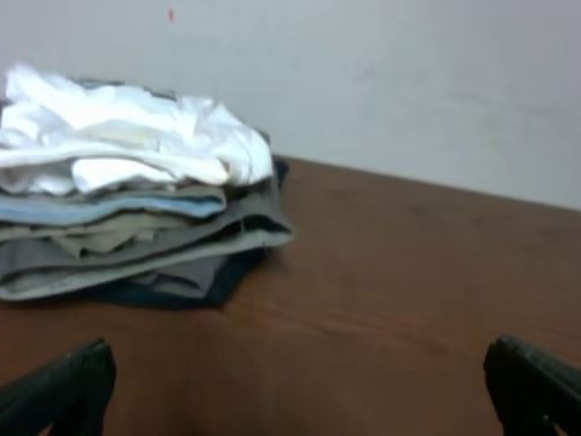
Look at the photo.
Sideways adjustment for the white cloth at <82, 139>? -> Just about 16 centimetres left.
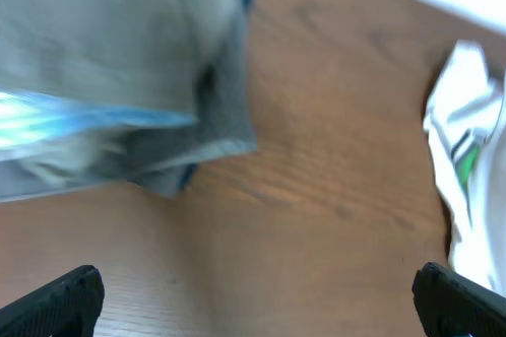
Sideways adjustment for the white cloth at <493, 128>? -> Just about 29 centimetres right.
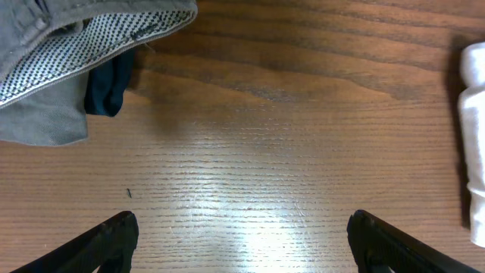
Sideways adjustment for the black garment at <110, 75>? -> Just about 6 centimetres left.
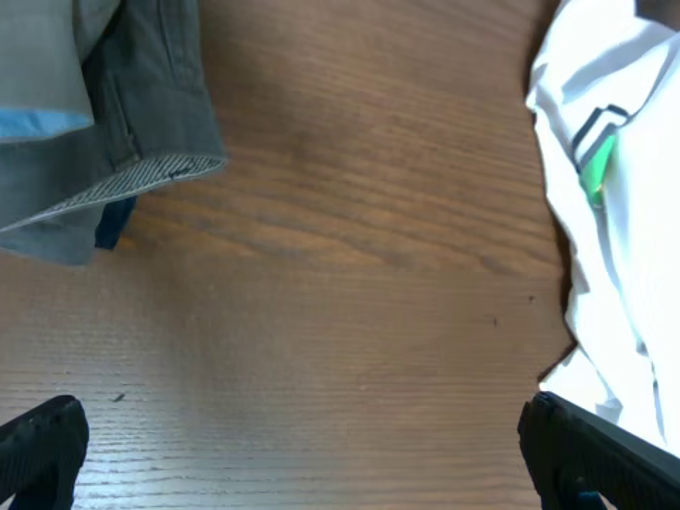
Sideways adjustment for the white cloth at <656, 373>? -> Just about 28 centimetres right.
